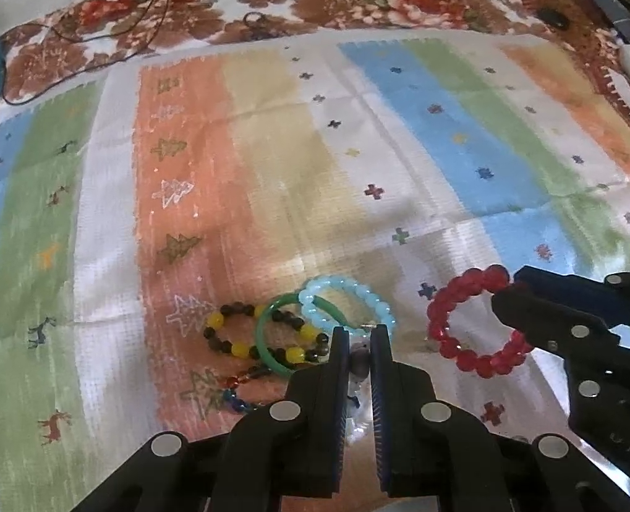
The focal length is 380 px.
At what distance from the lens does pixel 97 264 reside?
30.7 centimetres

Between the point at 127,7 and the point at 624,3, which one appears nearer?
the point at 127,7

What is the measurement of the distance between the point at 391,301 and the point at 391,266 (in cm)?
3.4

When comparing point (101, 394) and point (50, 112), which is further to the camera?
point (50, 112)

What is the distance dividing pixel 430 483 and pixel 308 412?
0.101ft

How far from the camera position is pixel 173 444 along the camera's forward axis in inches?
2.53

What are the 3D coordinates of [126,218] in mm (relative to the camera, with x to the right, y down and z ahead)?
(-185, -35, 338)

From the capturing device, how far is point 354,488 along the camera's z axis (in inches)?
8.80

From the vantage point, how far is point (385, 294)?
0.306 meters

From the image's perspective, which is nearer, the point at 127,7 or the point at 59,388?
the point at 59,388

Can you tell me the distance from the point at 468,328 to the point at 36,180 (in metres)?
0.495

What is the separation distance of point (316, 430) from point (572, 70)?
2.823ft

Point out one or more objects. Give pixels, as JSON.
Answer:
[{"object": "light blue bead bracelet", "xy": [345, 300]}, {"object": "green bangle", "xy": [284, 340]}]

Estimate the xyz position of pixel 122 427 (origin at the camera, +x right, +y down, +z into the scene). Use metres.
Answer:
(-0.144, 0.124, 0.233)

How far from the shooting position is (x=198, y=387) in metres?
0.258

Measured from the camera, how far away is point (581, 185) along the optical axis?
39.9 cm

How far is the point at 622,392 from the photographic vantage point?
0.262ft

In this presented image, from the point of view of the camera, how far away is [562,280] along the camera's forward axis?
0.453 feet
